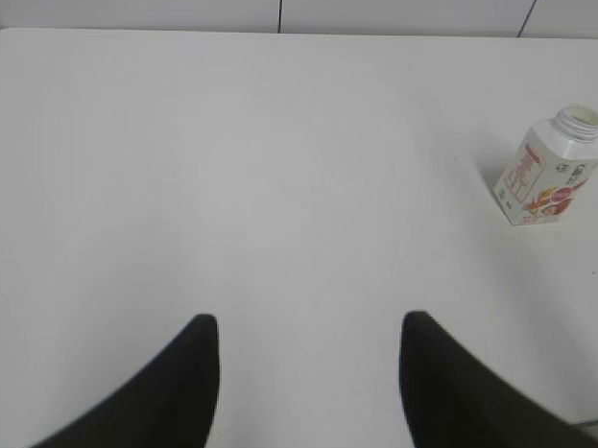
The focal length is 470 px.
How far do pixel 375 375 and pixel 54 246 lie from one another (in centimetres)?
24.7

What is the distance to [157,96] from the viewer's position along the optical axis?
19.26 inches

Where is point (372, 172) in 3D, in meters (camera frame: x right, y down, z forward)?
(0.068, -0.048, 0.434)

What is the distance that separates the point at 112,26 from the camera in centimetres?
59.2

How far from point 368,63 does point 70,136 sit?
13.49 inches

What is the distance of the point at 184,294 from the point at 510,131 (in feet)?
1.223

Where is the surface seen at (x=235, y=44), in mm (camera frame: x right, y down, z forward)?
(-78, -220, 575)

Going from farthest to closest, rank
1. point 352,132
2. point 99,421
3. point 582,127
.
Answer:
point 352,132, point 582,127, point 99,421

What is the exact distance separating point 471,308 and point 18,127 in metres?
0.422

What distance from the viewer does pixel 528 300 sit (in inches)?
13.74

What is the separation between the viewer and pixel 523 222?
395 mm

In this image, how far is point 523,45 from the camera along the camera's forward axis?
2.080 ft

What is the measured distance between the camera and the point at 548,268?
0.372 m

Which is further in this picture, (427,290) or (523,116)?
(523,116)

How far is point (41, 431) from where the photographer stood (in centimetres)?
26.7

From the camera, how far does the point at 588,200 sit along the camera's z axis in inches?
16.96

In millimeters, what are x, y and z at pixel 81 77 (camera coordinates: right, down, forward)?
(-231, -156, 501)

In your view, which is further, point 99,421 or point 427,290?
point 427,290

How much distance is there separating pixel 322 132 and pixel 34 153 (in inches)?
10.34

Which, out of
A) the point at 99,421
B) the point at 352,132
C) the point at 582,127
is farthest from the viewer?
the point at 352,132

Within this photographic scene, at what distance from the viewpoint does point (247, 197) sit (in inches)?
15.73

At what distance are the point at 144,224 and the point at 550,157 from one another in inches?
12.17
